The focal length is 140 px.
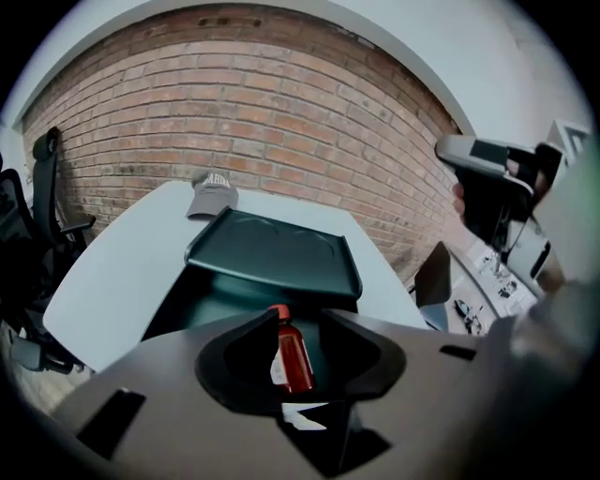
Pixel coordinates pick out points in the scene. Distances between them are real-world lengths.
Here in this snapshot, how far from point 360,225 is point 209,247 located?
72.6 cm

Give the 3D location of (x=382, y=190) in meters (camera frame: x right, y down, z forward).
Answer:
(0.407, -0.242, 0.616)

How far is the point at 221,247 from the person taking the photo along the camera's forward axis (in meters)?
0.190

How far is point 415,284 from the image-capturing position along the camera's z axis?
34.53 inches

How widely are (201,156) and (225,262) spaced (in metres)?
0.494

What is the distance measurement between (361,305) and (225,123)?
2.167 ft

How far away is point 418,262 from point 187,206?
5.630ft

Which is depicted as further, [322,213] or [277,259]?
[322,213]

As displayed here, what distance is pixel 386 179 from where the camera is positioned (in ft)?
1.901

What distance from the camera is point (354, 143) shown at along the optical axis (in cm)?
47.0

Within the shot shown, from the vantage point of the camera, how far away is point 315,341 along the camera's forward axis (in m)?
0.187

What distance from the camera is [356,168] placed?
53.5 cm

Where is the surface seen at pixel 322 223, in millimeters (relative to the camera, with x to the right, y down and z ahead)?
(77, -57, 487)

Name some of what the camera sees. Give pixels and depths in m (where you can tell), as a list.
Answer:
- box [201,301]: 0.183 m
- small bottle [292,360]

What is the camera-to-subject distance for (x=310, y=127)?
16.47 inches

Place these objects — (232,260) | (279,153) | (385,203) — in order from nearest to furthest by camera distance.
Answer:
(232,260) < (279,153) < (385,203)

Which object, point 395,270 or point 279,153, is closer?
point 279,153

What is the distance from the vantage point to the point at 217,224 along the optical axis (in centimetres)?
21.4
